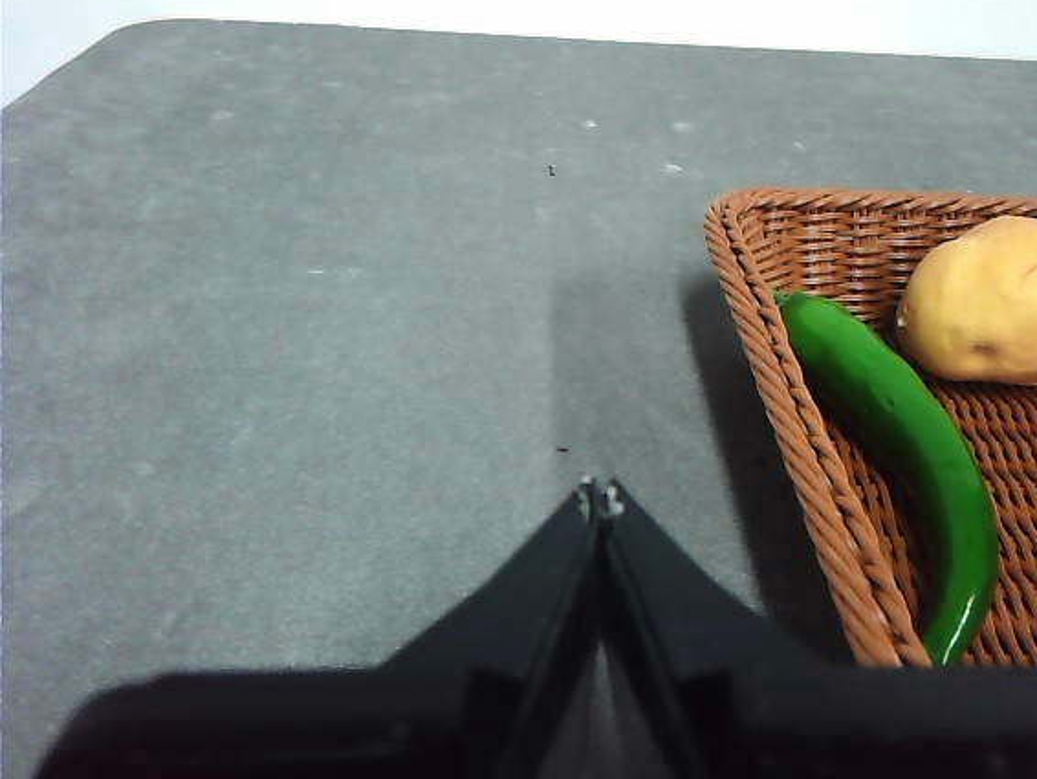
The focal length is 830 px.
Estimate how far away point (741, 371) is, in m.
0.353
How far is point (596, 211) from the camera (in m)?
0.465
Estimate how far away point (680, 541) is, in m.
0.274
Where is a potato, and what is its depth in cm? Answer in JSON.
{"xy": [1019, 301], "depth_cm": 29.8}
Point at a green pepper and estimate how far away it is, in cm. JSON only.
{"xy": [865, 384], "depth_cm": 29.1}
